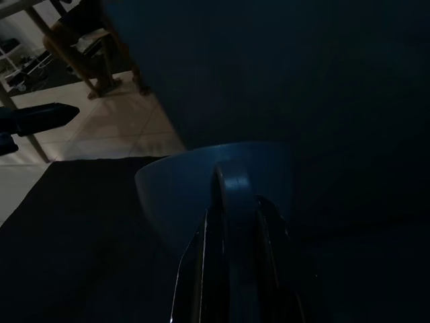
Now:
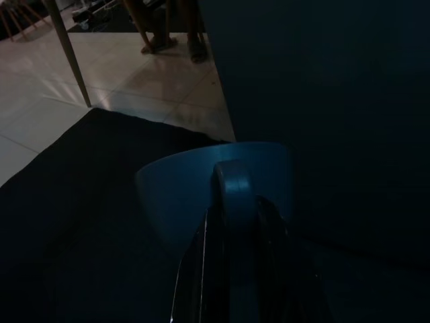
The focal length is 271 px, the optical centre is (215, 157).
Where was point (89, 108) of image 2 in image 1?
[47, 163]
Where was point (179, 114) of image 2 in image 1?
[141, 144]
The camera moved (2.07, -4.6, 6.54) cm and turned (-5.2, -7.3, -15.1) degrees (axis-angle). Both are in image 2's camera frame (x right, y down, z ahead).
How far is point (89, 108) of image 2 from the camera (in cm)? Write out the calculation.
Same point in image 1: (47, 163)
Lens distortion: small
Without the rotation = (47, 163) rotated by (5.2, 7.3, 15.1) degrees = (97, 102)
Disparity in x = 97 - 89 = 8 px, too small to triangulate
Depth: about 154.6 cm
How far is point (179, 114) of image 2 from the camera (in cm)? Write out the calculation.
Same point in image 1: (141, 144)
Lens distortion: small
Without the rotation = (141, 144) rotated by (5.2, 7.3, 15.1) degrees = (185, 106)
Disparity in y = 106 - 114 = -8 px, too small to triangulate
Depth: about 124.4 cm
